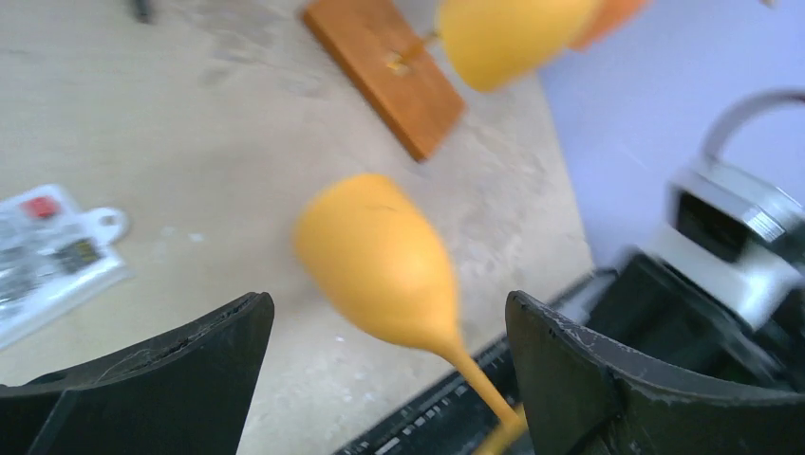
<question>If we moved the plastic package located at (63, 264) instead of the camera, which way sideways would it need to go to be horizontally centred in the photo?</question>
<answer>right</answer>
<question>keeping the gripper still, which horizontal direction in the frame should the small red label go to line up with it?</question>
<answer>right</answer>
<question>Would 4.5 cm of travel straight ahead put the fingertips short of the plastic package? (Y/N)</question>
<answer>Y</answer>
